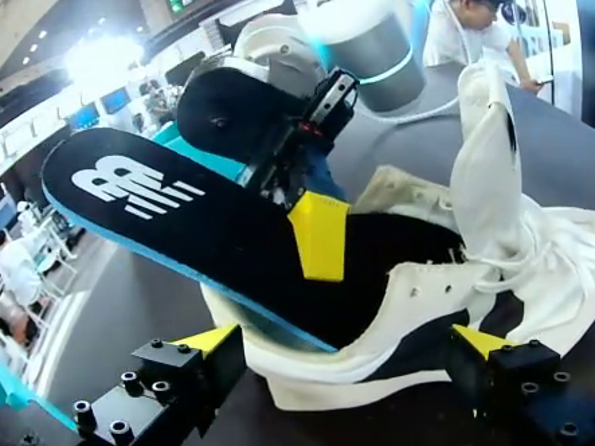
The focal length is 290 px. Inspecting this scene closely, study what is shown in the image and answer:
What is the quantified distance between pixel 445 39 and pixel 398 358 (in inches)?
45.03

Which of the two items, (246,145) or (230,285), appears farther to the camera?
(246,145)

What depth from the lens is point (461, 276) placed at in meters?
0.106

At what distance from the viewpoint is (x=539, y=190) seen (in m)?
0.228

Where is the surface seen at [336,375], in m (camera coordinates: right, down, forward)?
(0.016, 0.074, 0.123)

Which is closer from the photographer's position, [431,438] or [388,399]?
[431,438]

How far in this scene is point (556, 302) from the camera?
99 millimetres

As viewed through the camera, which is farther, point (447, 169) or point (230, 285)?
point (447, 169)

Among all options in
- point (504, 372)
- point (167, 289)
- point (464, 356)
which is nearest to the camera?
point (504, 372)

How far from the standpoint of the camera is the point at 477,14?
2.271 ft

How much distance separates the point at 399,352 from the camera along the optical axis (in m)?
0.118

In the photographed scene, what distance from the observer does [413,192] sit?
0.142m

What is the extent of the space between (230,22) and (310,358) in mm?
7239

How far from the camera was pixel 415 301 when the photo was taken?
106 millimetres

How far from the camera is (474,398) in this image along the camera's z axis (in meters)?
0.064

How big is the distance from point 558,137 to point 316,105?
0.392 metres

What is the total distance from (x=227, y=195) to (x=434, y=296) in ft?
0.329

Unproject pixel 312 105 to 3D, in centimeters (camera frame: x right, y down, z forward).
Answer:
(0.7, -7.2, 16.5)

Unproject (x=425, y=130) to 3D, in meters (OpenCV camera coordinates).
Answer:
(0.210, -0.157, 0.426)

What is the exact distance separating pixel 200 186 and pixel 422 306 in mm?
108

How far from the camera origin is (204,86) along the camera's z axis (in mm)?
157

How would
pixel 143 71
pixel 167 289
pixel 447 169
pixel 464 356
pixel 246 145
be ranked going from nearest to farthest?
pixel 464 356 → pixel 246 145 → pixel 447 169 → pixel 167 289 → pixel 143 71

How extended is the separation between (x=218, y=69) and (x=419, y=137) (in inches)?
14.33
